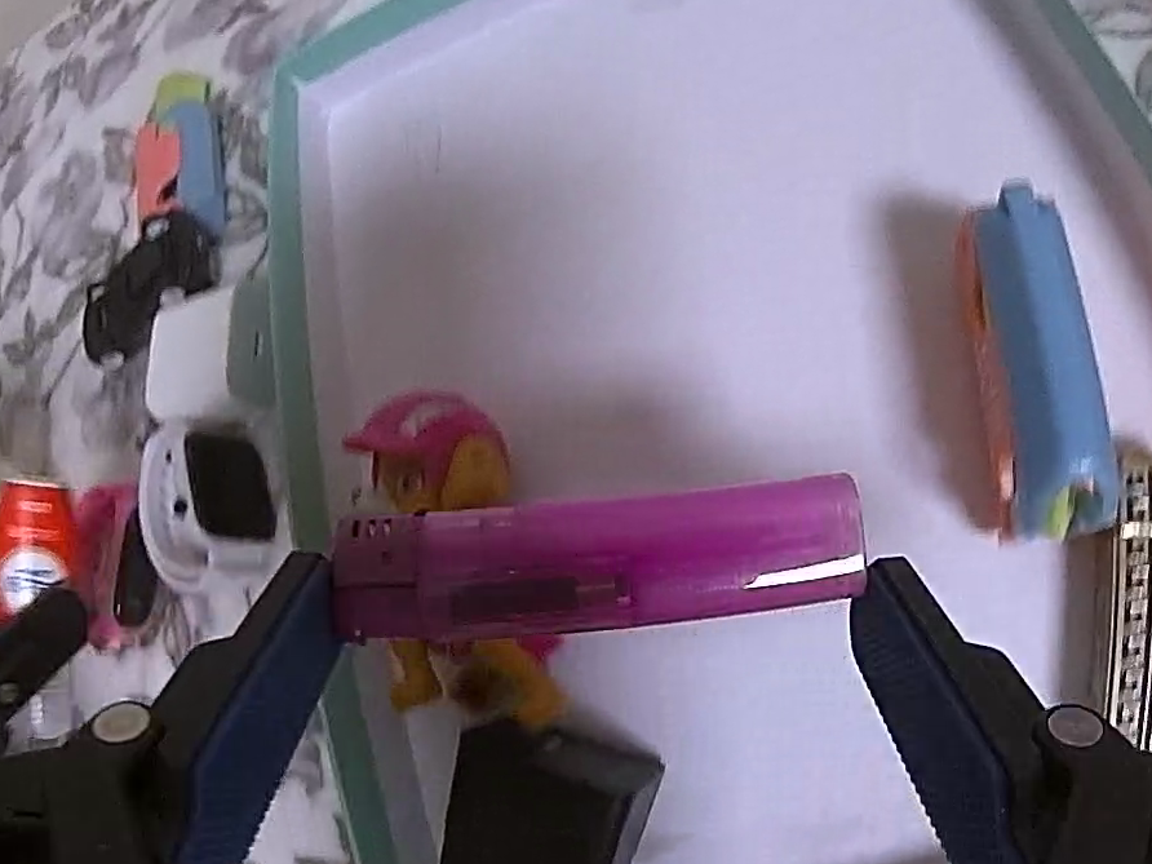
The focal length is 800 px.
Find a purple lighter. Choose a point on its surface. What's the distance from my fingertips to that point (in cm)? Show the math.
Where the fingertips would meet: at (594, 566), depth ≈ 12.9 cm
Purple lighter: at (602, 562), depth ≈ 11.1 cm
Forward = object depth − fingertip depth = 11.1 − 12.9 = -1.8 cm
Right of the fingertips ≈ 0.1 cm
Down from the fingertips ≈ -0.6 cm
Straight-line distance = √(forward² + right² + down²) = √((-1.8)² + 0.1² + (-0.6)²) = 1.9 cm
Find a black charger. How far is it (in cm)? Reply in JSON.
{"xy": [550, 846], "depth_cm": 14.5}
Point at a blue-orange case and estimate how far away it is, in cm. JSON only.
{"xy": [1041, 355], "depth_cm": 13.1}
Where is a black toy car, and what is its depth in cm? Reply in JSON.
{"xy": [150, 278], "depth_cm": 25.2}
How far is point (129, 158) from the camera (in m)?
0.33
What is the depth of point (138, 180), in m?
0.29
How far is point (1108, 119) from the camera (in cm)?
16.3
